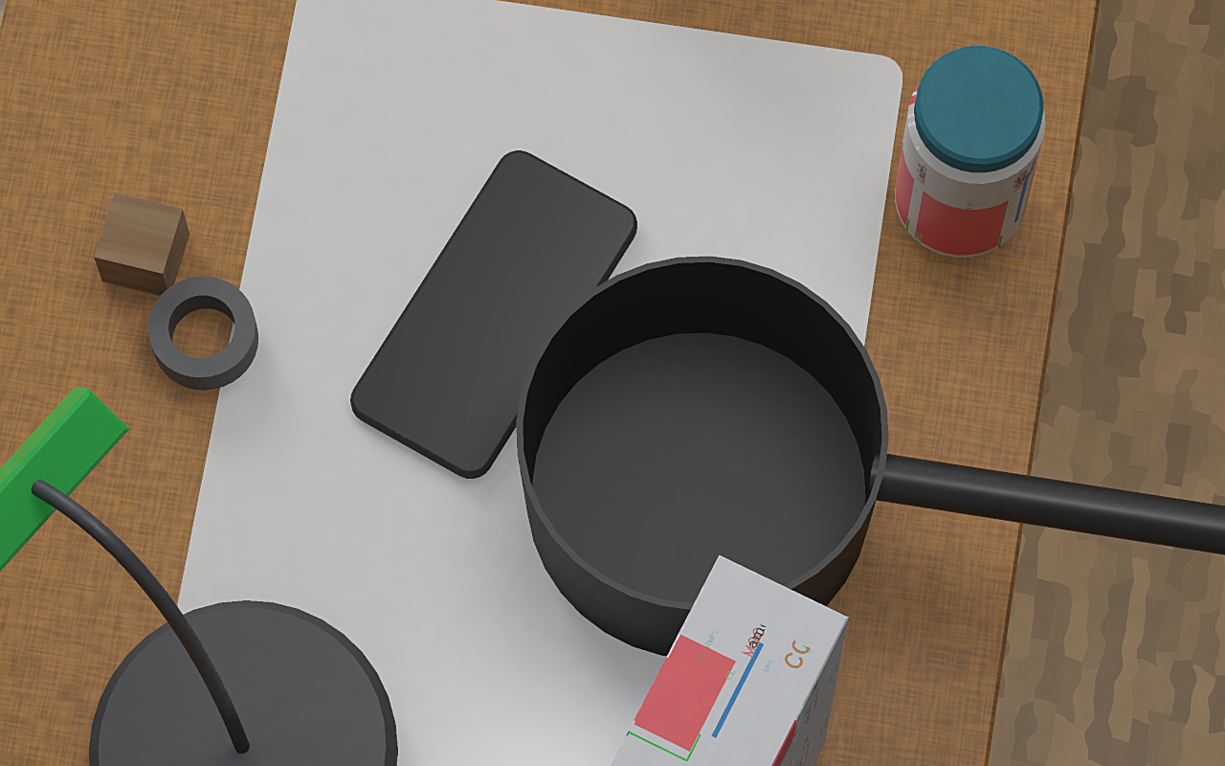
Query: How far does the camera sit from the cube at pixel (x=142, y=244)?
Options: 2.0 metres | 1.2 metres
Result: 2.0 metres
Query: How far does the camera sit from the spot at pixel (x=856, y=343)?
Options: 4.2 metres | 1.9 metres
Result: 1.9 metres
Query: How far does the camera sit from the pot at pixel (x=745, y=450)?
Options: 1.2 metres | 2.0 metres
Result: 2.0 metres
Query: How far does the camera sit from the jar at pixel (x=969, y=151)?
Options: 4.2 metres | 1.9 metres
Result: 1.9 metres
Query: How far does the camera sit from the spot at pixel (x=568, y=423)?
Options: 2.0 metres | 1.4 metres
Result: 2.0 metres
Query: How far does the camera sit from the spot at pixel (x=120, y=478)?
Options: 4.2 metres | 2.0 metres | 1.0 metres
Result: 2.0 metres
